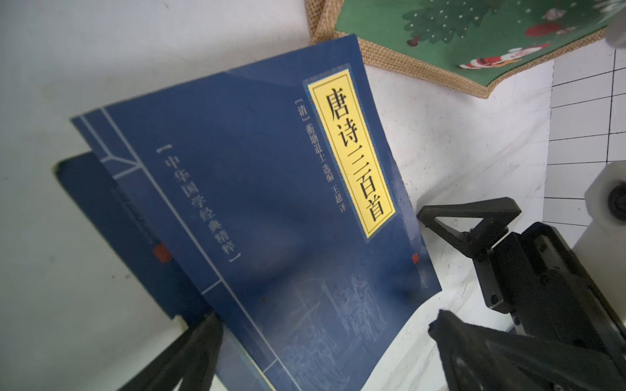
**Give me the in-plane correction for aiming the gripper at the yellow label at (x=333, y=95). I need it in millimetres. Use a full sentence.**
Lining the jaws up with the yellow label requires a translation of 5 mm right and 80 mm up.

**How far must the jaws travel forward to reach the level of the yellow label (millimetres)? Use a full sentence.**
The remaining forward travel before the fingers are even with the yellow label is 64 mm.

